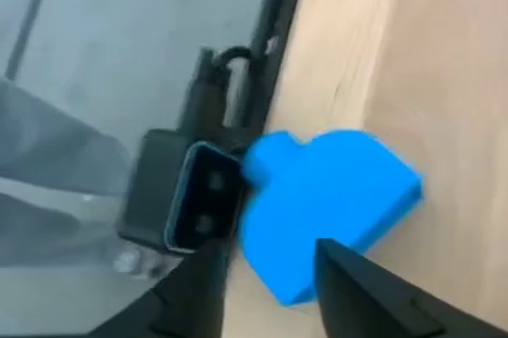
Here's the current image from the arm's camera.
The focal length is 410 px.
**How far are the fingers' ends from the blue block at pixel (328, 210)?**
34 millimeters

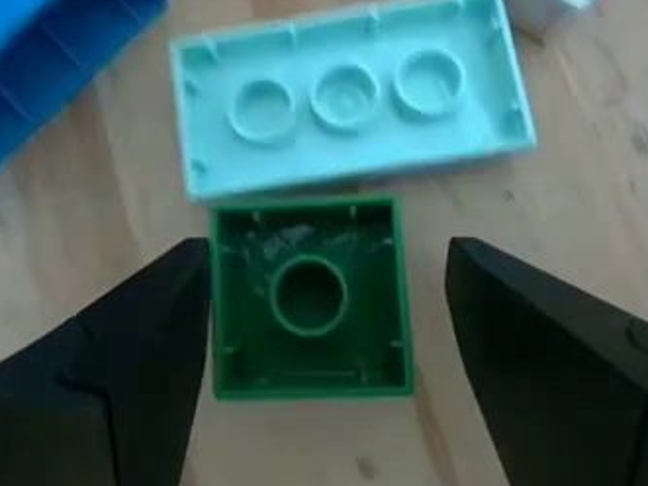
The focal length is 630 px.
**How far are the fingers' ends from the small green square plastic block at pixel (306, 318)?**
11 millimeters

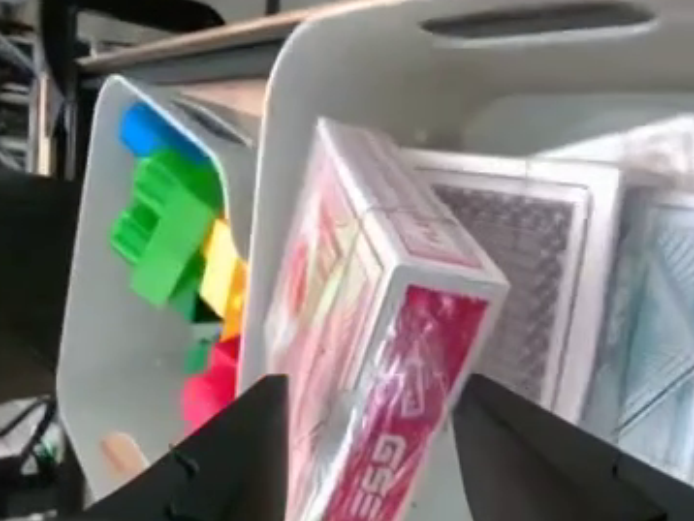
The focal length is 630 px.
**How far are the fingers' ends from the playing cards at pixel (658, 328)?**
71 millimeters

